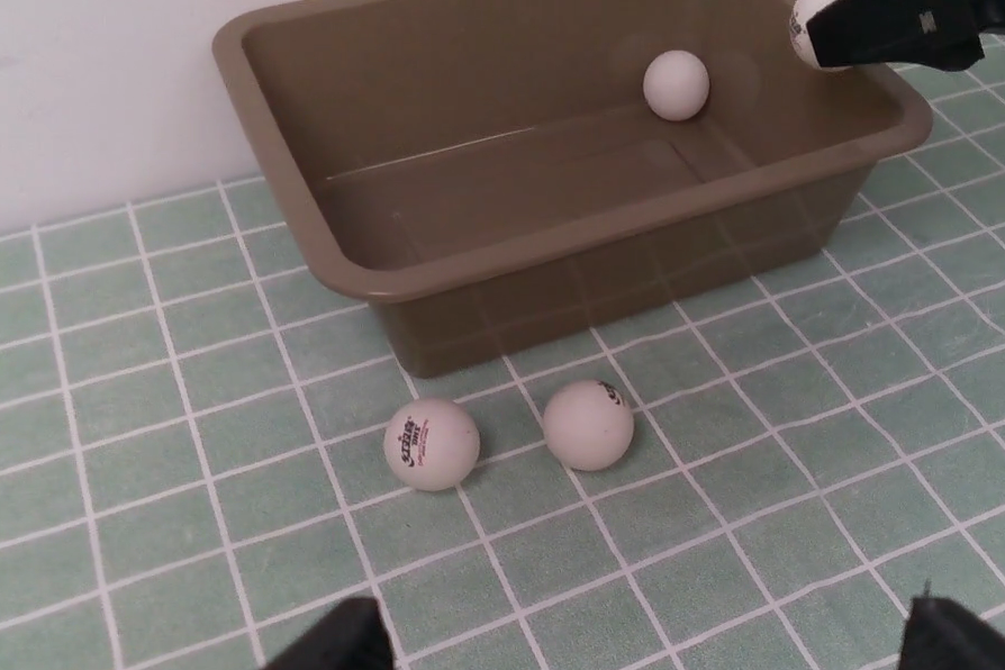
The white table tennis ball at x=587, y=412 has a width of 3.9 cm.
From the camera's viewpoint, the closer of the box and the white table tennis ball at x=587, y=412 is the white table tennis ball.
